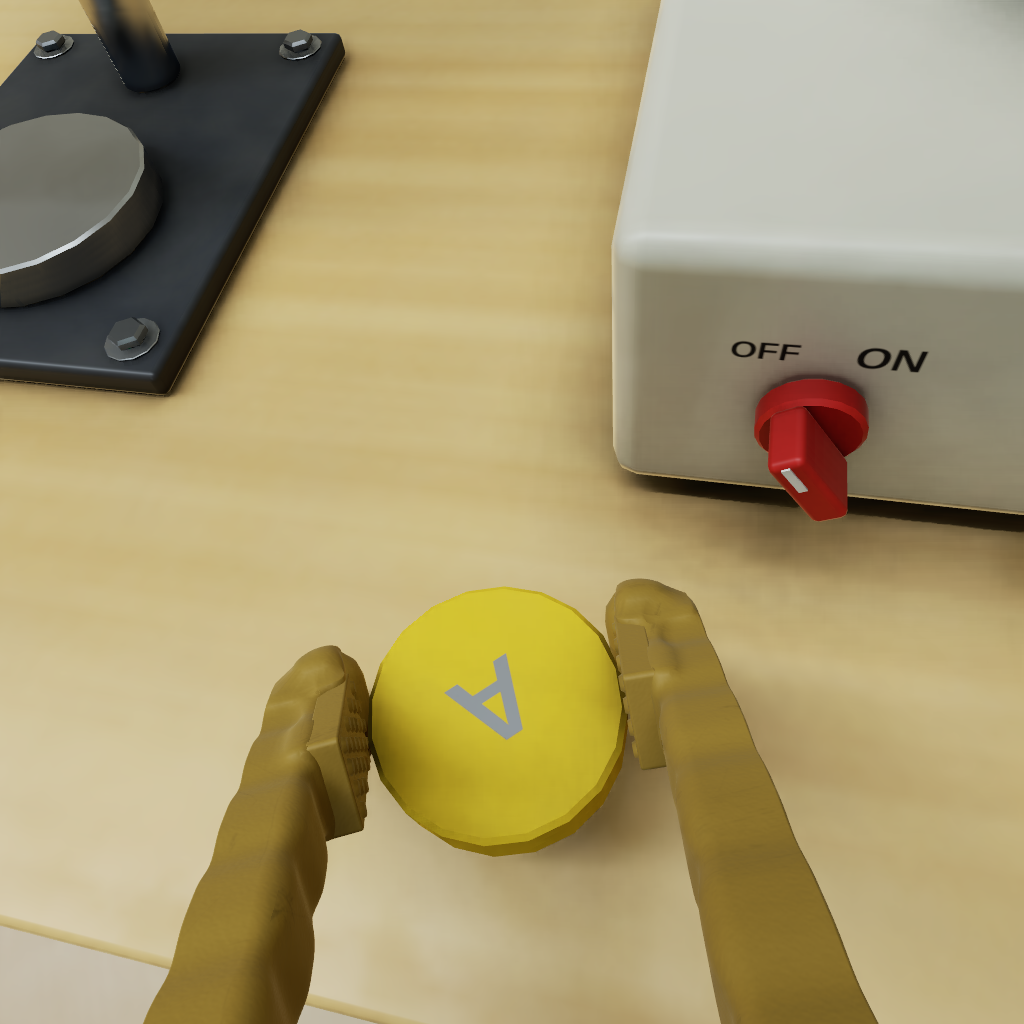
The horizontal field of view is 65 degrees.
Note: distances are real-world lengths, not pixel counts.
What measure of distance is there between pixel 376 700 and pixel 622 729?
0.051 metres

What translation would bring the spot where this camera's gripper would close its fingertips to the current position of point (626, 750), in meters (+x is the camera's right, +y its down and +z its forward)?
(0.035, 0.029, 0.040)

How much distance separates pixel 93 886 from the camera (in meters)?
0.207

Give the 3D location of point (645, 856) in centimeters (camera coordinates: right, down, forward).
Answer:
(3.3, 8.5, 19.6)

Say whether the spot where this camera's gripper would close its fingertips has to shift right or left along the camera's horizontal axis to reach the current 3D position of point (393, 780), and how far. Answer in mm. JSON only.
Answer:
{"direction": "left", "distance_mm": 19}

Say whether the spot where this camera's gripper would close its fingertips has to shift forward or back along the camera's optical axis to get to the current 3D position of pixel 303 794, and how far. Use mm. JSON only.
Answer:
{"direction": "back", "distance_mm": 48}

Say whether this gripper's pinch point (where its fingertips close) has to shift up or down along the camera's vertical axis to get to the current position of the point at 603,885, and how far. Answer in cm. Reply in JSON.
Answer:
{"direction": "down", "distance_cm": 5.7}

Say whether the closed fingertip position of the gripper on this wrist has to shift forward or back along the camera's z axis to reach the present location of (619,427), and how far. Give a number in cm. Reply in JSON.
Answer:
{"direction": "forward", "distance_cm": 5.3}

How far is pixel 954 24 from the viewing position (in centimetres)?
18.9

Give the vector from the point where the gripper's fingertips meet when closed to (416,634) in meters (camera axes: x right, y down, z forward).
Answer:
(-0.016, -0.008, 0.003)

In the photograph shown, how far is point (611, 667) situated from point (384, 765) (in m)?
0.050

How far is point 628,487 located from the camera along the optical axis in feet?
0.824

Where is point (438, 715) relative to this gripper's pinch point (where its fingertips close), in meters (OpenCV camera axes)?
(-0.010, 0.007, -0.007)

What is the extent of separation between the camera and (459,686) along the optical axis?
0.165m

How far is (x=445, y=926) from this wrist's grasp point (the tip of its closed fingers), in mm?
71

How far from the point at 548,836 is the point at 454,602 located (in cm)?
5.2

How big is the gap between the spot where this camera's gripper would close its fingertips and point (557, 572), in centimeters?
7.3

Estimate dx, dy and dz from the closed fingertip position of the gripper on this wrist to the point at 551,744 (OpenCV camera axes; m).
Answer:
(0.012, 0.012, -0.013)

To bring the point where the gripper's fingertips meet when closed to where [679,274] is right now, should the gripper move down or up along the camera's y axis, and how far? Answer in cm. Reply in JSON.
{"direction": "up", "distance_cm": 8.4}

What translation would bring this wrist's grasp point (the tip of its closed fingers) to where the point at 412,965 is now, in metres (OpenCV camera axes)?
(-0.019, 0.074, 0.020)
